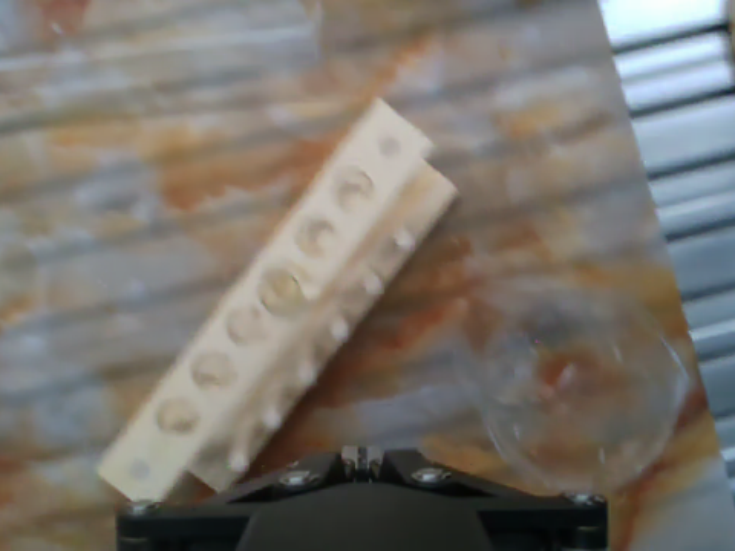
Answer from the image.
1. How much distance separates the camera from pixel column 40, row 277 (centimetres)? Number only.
43.0
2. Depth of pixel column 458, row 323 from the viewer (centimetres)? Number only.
43.8
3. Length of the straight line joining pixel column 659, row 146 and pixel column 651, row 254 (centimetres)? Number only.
6.9
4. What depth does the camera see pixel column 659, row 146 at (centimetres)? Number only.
43.6
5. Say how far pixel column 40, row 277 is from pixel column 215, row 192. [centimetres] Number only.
11.9
